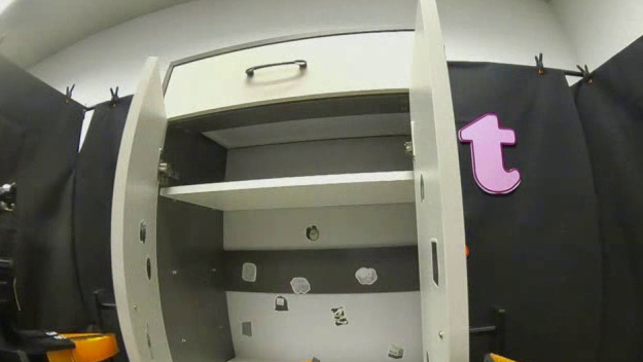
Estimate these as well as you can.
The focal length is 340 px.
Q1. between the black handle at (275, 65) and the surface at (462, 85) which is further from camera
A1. the surface at (462, 85)

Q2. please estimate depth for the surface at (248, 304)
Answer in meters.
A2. 0.337m

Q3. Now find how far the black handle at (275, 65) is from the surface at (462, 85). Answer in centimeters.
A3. 29.2cm

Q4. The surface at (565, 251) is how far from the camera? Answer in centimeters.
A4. 33.4cm

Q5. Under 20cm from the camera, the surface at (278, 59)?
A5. no

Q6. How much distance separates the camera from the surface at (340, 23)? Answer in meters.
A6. 0.879m

